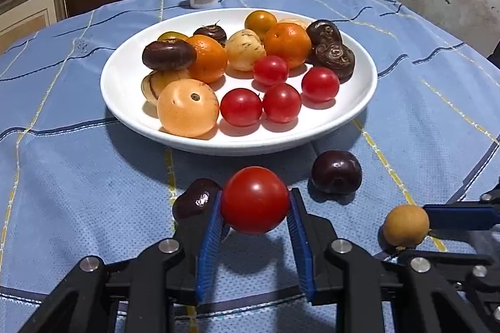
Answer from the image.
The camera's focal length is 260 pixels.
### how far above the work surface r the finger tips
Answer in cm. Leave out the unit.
3.0

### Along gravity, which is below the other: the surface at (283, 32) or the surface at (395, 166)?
surface at (395, 166)

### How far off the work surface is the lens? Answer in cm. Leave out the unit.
14.6

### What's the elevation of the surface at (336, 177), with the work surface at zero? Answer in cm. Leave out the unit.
1.9

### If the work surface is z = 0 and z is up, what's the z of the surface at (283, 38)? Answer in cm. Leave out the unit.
4.2

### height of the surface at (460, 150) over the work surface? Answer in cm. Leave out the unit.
0.0

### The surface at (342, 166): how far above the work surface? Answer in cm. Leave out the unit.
2.2

